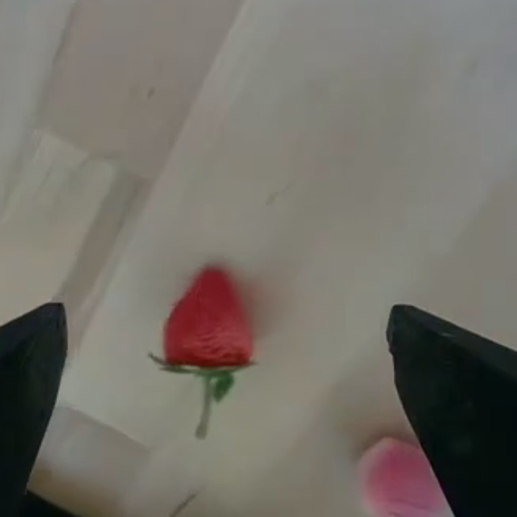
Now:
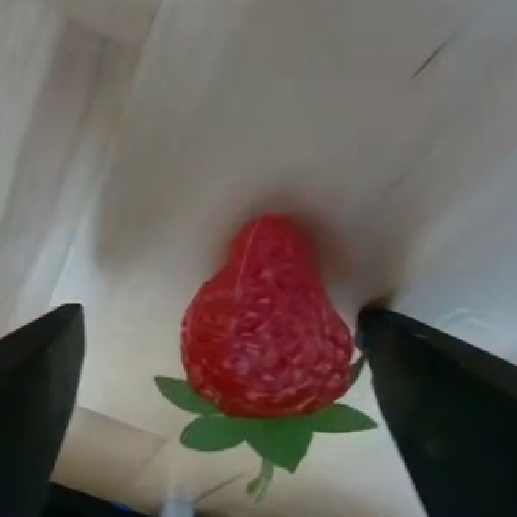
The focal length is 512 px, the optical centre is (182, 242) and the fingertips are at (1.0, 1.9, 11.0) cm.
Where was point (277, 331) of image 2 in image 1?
[212, 327]
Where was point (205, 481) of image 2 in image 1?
[178, 495]
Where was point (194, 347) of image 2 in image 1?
[168, 338]
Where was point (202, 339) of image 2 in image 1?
[172, 334]
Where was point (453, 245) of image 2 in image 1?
[304, 289]
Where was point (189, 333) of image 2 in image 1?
[166, 332]
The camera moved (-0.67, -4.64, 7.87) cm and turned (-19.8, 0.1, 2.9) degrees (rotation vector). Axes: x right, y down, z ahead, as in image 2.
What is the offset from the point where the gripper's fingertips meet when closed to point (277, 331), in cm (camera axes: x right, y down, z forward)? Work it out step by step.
Same point in image 1: (212, 327)
Lens distortion: small
With the camera's turn undone = (212, 327) rotated by (19.8, -0.1, -2.9) degrees = (211, 147)
Parallax in y = 147 - 331 = -184 px
Pixels from centre = 147 - 242 = -95 px
Depth = (focal length · move down - pixels from centre · move ahead) / parallax = (512 · (-4.64) - (-95) · 7.87) / (-184) = (-2375.68 - (-747.65)) / (-184) = -1628.03 / (-184) = 8.8 cm
Right of the camera = (x - centre x) · depth / focal length = (277 - 182) · 8.8 / 512 = 1.6 cm
Down from the camera = (y - centre y) · depth / focal length = (331 - 242) · 8.8 / 512 = 1.5 cm
Offset = (right, down, depth) - fingertips = (1.6, 1.5, 8.8) - (1.0, 1.9, 11.0) = (0.6, -0.4, -2.2) cm
Between the fingers? maybe
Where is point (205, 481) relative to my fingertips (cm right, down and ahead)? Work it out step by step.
Same point in image 1: (178, 495)
Lens distortion: small
With the camera's turn undone = (178, 495) rotated by (19.8, -0.1, -2.9) degrees = (185, 300)
Parallax in y = 300 - 481 = -181 px
Pixels from centre = 300 - 242 = 58 px
Depth = (focal length · move down - pixels from centre · move ahead) / parallax = (512 · (-4.64) - 58 · 7.87) / (-181) = (-2375.68 - 456.46) / (-181) = -2832.14 / (-181) = 15.6 cm
Right of the camera = (x - centre x) · depth / focal length = (205 - 182) · 15.6 / 512 = 0.7 cm
Down from the camera = (y - centre y) · depth / focal length = (481 - 242) · 15.6 / 512 = 7.3 cm
Offset = (right, down, depth) - fingertips = (0.7, 7.3, 15.6) - (1.0, 1.9, 11.0) = (-0.3, 5.4, 4.6) cm
Between the fingers? no
